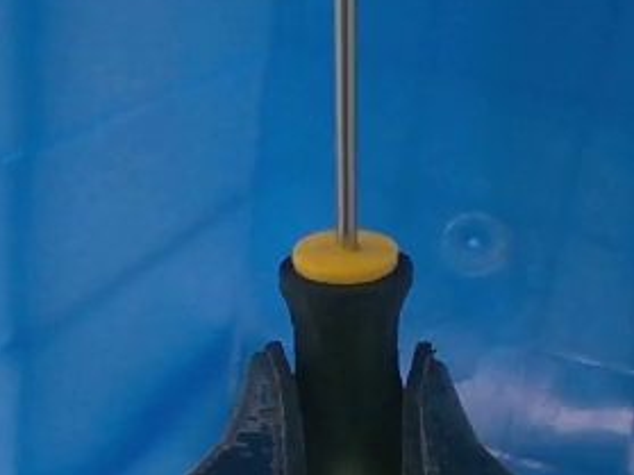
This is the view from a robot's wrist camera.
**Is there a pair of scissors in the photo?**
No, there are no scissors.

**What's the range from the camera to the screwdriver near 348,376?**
12.6 cm

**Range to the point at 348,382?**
12.6 cm

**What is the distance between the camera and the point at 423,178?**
25.4 cm

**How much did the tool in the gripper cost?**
The photo can't tell me that.

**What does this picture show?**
A gripper's dark fingers hold a tool with a black handle, a yellow collar and a thin metal shaft, in front of a shiny blue surface.

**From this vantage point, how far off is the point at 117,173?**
21.1 cm

